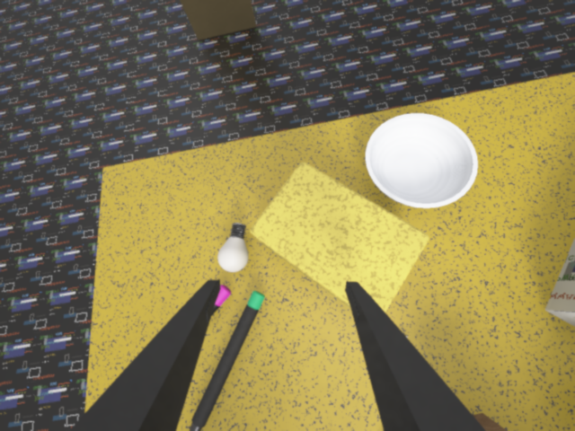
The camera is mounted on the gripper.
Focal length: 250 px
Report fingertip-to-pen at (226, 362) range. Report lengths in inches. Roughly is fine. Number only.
3

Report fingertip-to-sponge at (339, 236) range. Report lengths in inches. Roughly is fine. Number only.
2

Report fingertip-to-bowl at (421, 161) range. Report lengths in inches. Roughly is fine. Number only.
6

